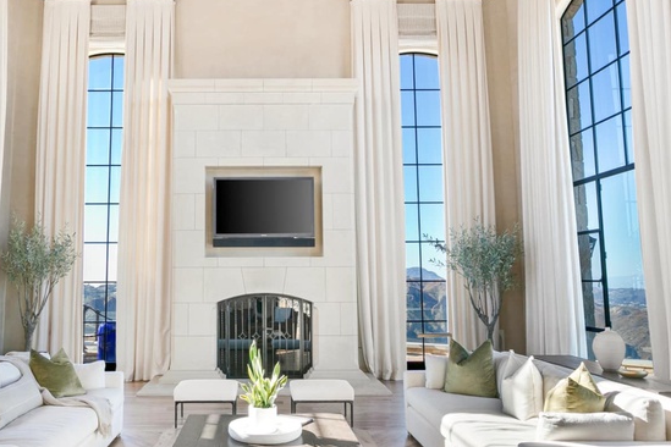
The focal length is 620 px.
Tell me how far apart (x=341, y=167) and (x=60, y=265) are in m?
3.57

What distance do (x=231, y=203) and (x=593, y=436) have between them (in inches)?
201

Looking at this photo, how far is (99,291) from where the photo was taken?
7826mm

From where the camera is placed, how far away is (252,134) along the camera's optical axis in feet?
24.3

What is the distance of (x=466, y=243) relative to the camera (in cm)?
773

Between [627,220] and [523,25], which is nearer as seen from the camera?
[627,220]

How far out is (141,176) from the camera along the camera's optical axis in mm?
7602

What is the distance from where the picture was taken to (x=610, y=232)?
646 cm

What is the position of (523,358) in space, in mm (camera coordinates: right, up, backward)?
(1304, -948, -4572)

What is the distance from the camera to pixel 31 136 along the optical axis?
25.4ft

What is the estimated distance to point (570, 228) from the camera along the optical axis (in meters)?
6.82

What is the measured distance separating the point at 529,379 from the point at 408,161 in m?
4.70

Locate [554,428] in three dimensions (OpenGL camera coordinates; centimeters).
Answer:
(102, -96, -308)

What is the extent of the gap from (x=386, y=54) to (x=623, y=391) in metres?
5.62

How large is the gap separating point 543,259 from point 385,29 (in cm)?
348

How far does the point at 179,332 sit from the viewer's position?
23.1 feet

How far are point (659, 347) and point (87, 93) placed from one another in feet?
22.6

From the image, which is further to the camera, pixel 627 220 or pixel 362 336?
pixel 362 336

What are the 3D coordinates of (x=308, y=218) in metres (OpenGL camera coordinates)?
(-0.34, 0.07, -7.47)

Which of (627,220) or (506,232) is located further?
(506,232)

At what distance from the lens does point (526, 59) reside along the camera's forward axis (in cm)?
759
